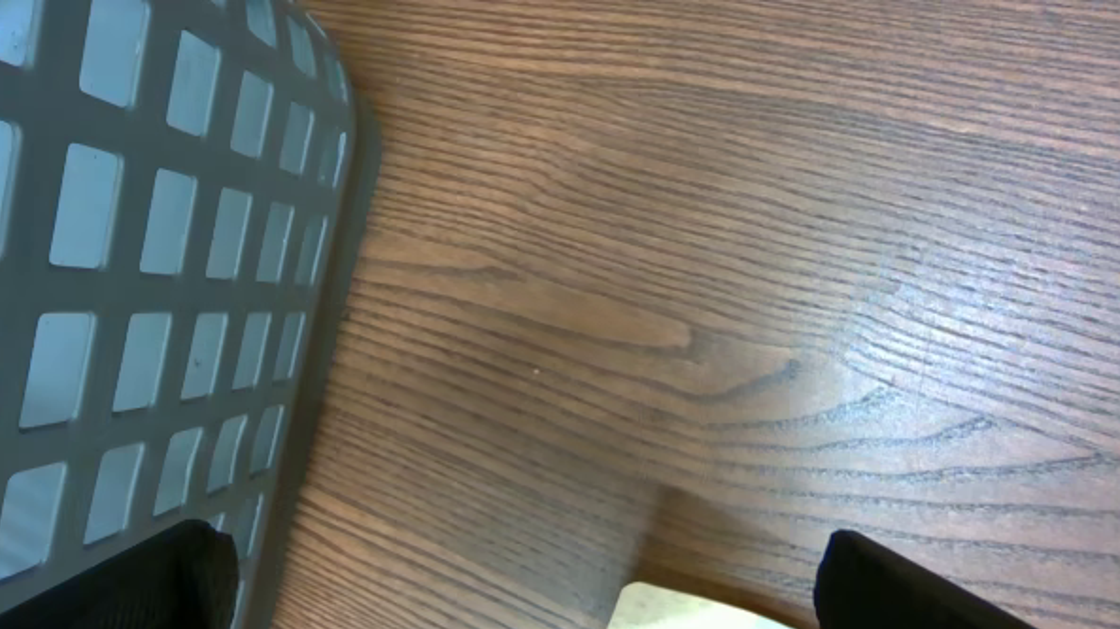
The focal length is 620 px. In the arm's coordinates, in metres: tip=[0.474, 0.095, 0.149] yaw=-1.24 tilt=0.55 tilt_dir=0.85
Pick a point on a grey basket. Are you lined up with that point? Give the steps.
Grey basket: pixel (146, 133)
Where the gripper would land: (629, 434)
Offset right in the picture ≈ -0.094 m
Offset up in the picture ≈ 0.081 m
Picture right, in the arm's axes = (cos(yaw), sin(yaw)) = (cos(-1.24), sin(-1.24)) = (0.325, -0.946)
Picture up, in the arm's axes = (-sin(yaw), cos(yaw)) = (0.946, 0.325)
Move = offset right × picture right + offset up × picture up = -0.094 × (0.325, -0.946) + 0.081 × (0.946, 0.325) = (0.046, 0.115) m
New position = tip + move = (0.474, 0.095) + (0.046, 0.115) = (0.520, 0.210) m
Length of the move = √(0.046² + 0.115²) = 0.124 m
Lined up (within 0.02 m)? 0.124 ≥ 0.02, so no
